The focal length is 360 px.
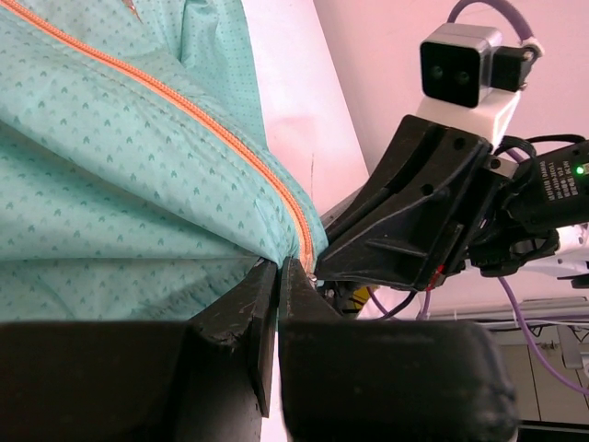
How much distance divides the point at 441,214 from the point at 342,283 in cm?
27.4

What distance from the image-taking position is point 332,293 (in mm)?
445

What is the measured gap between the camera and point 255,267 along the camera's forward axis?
0.419ft

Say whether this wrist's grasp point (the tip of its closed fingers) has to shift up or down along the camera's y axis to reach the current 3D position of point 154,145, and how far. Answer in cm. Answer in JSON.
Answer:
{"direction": "up", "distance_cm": 4.3}

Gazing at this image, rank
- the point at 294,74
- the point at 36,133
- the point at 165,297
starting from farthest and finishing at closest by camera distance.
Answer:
the point at 294,74
the point at 165,297
the point at 36,133

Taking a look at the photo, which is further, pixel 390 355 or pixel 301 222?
pixel 301 222

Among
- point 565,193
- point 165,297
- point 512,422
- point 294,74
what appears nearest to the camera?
point 512,422

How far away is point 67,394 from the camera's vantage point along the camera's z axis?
30 millimetres

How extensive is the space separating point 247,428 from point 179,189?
0.075m

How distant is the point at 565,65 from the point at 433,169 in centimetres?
53.6

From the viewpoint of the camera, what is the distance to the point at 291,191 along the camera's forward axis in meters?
0.146

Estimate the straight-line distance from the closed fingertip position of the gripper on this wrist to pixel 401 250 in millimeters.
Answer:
97

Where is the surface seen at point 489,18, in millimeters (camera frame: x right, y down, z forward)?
(321, -339, 590)

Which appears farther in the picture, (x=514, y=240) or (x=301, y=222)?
(x=514, y=240)

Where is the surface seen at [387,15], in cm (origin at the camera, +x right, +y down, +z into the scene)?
(17.2, -38.6, 66.1)

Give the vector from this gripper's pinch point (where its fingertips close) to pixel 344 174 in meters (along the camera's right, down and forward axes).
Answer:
(0.091, -0.101, 0.467)

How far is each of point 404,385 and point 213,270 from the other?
11.6 centimetres

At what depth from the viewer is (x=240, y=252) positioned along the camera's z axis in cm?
13.4

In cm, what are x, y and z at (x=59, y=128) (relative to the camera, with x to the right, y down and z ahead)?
(-7.3, -3.0, 11.0)

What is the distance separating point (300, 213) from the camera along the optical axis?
5.87 inches

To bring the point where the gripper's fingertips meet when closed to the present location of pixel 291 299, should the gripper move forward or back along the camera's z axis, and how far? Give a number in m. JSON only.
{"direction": "back", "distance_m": 0.054}

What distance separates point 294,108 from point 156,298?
16.49 inches

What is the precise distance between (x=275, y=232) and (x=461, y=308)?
741mm

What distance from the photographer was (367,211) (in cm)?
21.1

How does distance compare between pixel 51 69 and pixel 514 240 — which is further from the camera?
pixel 514 240

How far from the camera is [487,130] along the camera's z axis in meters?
0.219

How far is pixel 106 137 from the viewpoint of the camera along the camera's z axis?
11.5 centimetres
